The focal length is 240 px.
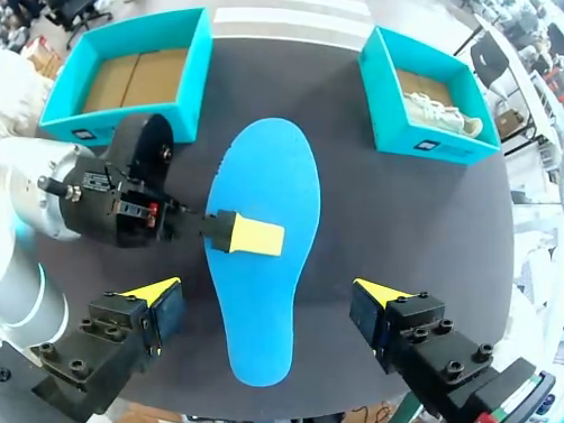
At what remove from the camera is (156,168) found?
17.2 centimetres

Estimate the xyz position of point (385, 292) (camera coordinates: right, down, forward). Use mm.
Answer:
(45, 35, 91)

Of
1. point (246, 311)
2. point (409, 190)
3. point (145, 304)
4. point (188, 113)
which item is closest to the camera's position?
point (145, 304)

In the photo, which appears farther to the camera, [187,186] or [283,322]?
[187,186]

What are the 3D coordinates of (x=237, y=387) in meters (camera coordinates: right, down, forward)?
(-0.088, 0.385, 0.403)

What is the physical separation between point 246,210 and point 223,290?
0.214ft

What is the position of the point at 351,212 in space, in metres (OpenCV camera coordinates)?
(0.145, 0.003, 0.484)

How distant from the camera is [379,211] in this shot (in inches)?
19.42

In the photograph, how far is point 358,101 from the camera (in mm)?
527

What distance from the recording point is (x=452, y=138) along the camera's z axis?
1.345 ft

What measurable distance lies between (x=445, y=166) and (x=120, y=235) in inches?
28.03

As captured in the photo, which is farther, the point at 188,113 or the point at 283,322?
the point at 188,113

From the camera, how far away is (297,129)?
0.196 meters

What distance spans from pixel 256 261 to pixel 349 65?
1.995ft

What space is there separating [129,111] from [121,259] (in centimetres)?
30.0

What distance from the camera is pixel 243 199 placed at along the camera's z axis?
0.588 ft

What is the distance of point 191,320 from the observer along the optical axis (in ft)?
1.355

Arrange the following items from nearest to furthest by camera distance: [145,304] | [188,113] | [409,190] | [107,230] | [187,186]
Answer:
1. [145,304]
2. [107,230]
3. [188,113]
4. [187,186]
5. [409,190]

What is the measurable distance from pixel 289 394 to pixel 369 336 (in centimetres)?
48.2

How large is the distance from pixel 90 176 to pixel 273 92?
0.465 metres

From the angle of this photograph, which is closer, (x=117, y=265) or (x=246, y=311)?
(x=246, y=311)

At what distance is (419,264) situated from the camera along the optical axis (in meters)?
0.491

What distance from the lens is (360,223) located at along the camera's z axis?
48.4 centimetres
